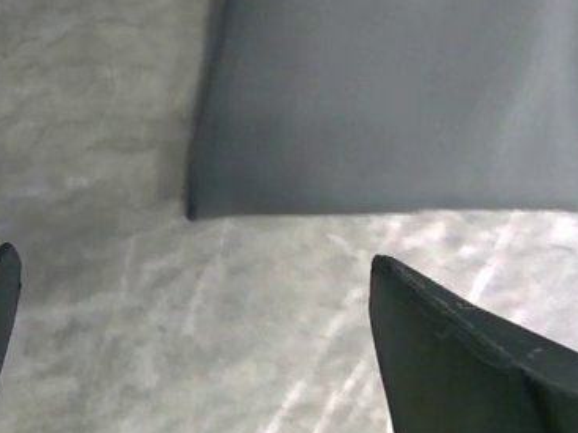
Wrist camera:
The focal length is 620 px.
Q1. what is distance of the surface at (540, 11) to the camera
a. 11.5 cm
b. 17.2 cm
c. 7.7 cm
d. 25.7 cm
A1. d. 25.7 cm

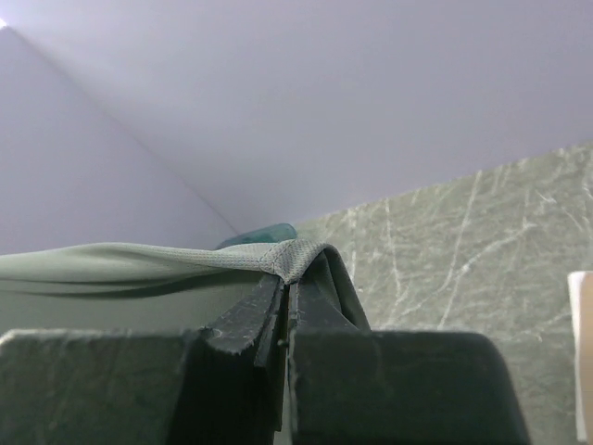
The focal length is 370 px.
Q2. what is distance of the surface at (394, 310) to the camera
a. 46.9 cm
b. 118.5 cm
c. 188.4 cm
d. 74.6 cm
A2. d. 74.6 cm

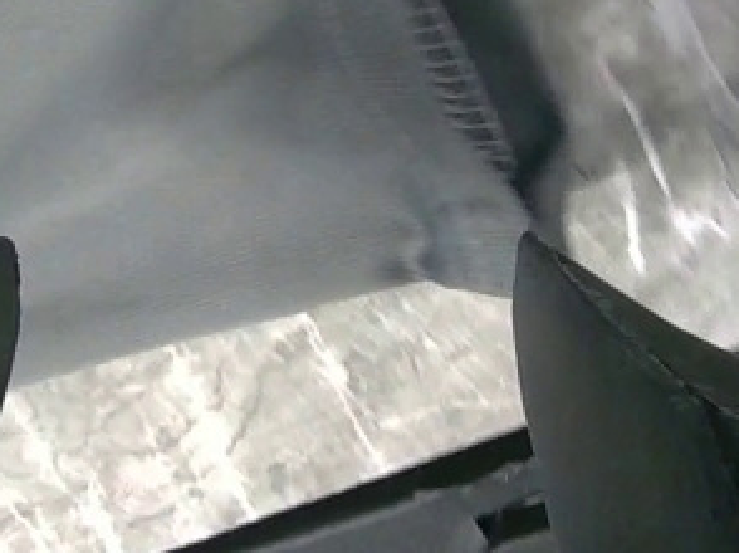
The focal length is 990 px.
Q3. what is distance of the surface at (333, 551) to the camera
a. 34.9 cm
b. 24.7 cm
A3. b. 24.7 cm

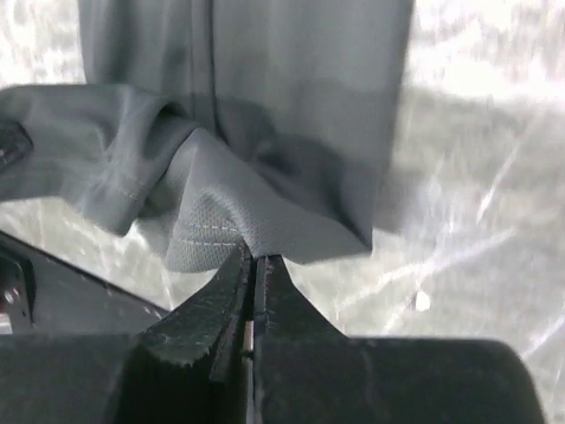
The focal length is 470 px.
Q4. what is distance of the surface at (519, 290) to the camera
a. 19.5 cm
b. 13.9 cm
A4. a. 19.5 cm

